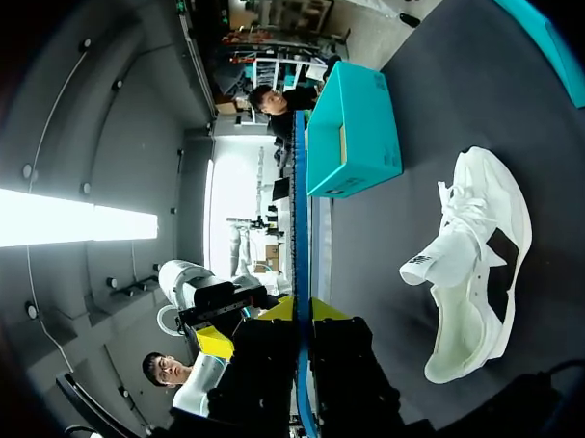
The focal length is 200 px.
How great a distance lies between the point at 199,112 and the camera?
389.9 centimetres

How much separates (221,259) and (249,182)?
1908 millimetres

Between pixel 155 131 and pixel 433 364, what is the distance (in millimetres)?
4515

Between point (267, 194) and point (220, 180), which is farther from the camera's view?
point (220, 180)

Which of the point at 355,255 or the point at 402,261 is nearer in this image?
the point at 402,261

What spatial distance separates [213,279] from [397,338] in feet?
1.34

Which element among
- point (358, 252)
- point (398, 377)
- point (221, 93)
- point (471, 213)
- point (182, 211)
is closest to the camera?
point (471, 213)

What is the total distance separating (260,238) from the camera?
424.7cm

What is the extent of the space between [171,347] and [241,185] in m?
4.18

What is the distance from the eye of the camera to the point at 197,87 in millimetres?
3262

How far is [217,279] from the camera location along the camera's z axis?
0.28 metres

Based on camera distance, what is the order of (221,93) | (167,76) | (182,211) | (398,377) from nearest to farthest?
(398,377) → (167,76) → (221,93) → (182,211)

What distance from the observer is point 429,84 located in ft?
0.86

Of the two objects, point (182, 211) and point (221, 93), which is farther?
point (182, 211)

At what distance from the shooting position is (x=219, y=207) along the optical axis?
451.5 cm

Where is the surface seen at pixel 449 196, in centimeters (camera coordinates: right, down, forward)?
(18.1, -2.7, 18.2)

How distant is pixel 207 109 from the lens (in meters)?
4.14

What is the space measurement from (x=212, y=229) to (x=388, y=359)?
4639 mm

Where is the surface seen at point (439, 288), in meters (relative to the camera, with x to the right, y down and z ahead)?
(0.159, 0.075, 0.168)

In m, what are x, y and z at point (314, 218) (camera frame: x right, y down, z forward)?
(0.133, -0.006, 1.217)

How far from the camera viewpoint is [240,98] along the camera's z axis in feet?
11.26

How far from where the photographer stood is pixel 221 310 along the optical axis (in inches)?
9.12

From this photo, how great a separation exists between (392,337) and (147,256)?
4.14m
